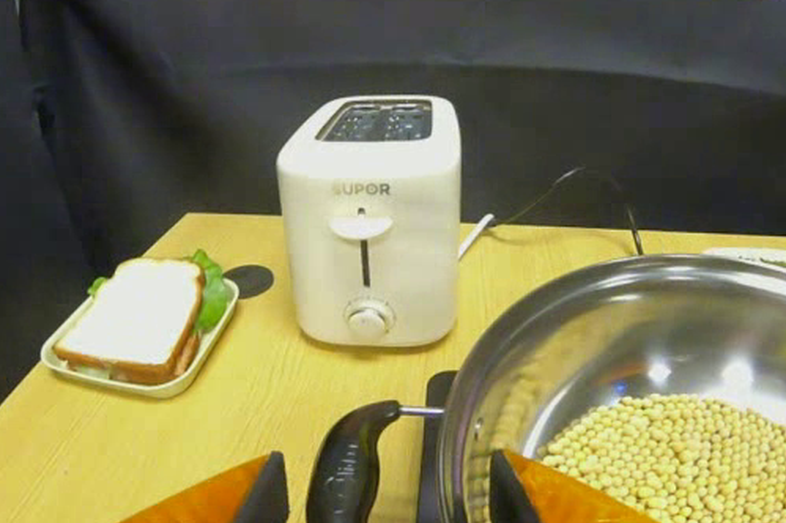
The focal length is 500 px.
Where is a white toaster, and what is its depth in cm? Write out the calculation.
Location: (370, 156)
Endpoints: (284, 221), (459, 221)
Size in pixels = 459 − 284 = 175 px
True size ≈ 10.7 cm
Distance from the camera = focal length × true size ÷ size in pixels = 500 × 10.7 ÷ 175 = 30.6 cm
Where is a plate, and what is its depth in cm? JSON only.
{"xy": [55, 364], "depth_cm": 28.6}
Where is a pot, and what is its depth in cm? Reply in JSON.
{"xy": [728, 330], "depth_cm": 23.4}
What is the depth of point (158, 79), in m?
0.527
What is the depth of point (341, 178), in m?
0.281
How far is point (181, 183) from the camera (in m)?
0.602
